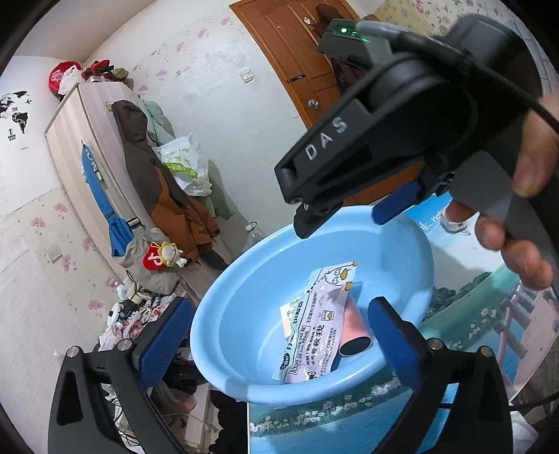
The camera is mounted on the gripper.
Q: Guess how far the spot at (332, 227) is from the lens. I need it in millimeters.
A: 294 mm, roughly.
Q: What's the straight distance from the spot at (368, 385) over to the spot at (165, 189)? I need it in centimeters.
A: I get 100.6 cm.
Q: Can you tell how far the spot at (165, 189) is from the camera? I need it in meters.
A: It's about 0.873 m away.
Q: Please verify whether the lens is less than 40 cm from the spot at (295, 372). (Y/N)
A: Y
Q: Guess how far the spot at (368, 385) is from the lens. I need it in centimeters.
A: Its depth is about 15.5 cm.
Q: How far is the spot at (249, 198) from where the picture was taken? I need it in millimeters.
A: Looks like 1625 mm.
